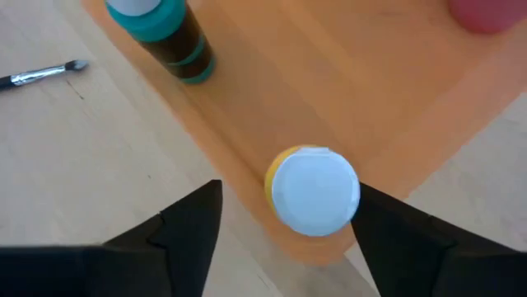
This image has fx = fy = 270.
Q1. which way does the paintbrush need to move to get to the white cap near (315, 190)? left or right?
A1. Right.

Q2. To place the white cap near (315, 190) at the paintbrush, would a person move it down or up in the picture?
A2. Up.

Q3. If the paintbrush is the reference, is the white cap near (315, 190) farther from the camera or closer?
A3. Closer.

